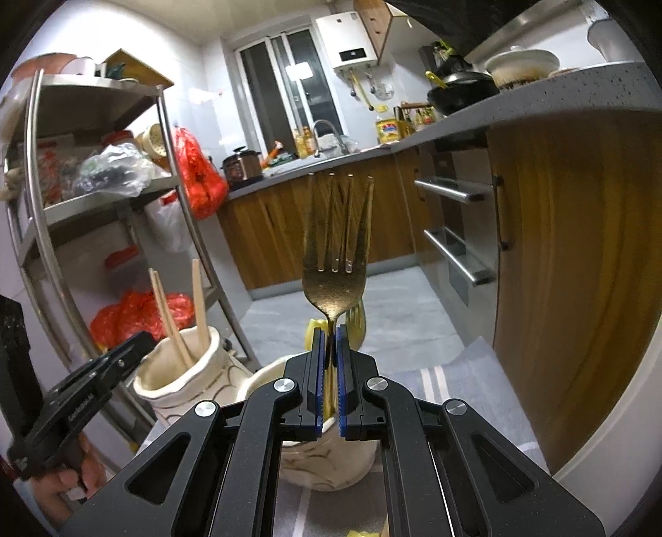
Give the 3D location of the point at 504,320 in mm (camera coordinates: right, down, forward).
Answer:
(399, 110, 483)

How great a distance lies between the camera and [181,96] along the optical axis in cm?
120.8

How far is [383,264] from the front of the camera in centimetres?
163.2

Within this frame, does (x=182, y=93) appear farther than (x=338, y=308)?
Yes

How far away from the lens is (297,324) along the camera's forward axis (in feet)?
4.561

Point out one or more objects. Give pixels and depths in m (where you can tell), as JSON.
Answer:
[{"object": "cup", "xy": [327, 459], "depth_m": 0.121}, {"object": "gold fork", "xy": [335, 256]}]

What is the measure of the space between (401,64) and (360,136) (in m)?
0.697

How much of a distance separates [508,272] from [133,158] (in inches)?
37.49

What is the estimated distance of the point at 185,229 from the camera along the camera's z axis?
3.335ft

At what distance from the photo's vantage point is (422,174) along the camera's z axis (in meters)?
0.928

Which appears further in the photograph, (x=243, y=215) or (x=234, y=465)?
(x=243, y=215)

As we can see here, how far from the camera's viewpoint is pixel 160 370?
16.2cm

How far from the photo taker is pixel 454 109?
76.7cm

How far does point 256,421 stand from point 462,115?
55.4 cm

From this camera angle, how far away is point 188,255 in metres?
1.199

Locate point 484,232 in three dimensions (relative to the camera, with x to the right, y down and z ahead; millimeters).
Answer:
(357, -95, 518)

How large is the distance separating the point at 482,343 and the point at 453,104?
3.005 feet

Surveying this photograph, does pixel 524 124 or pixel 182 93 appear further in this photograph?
pixel 182 93
